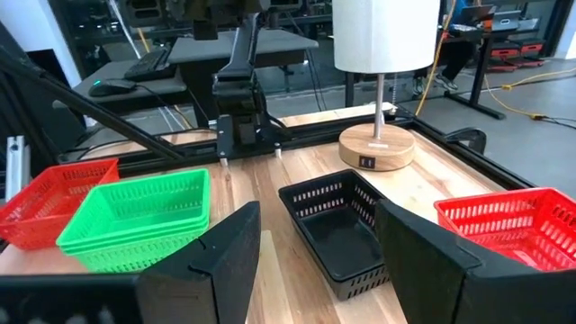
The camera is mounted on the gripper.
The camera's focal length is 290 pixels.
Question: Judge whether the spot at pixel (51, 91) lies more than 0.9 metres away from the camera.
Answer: no

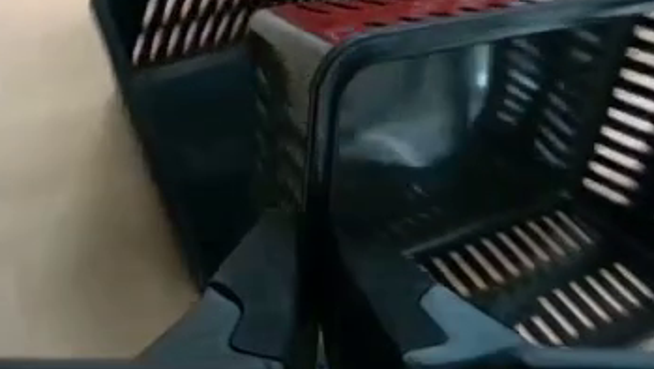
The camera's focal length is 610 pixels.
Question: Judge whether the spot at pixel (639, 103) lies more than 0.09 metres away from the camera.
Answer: yes

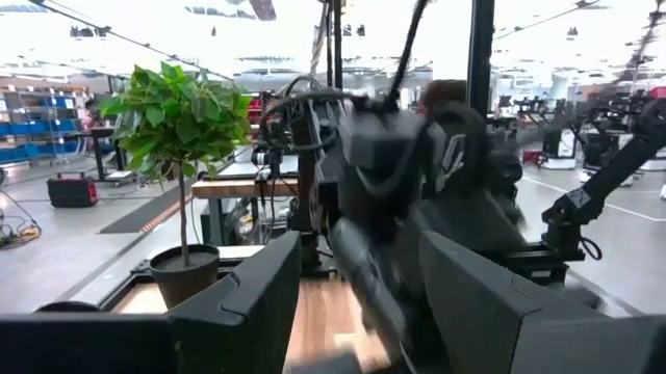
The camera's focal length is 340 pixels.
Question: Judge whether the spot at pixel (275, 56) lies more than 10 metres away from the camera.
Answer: no

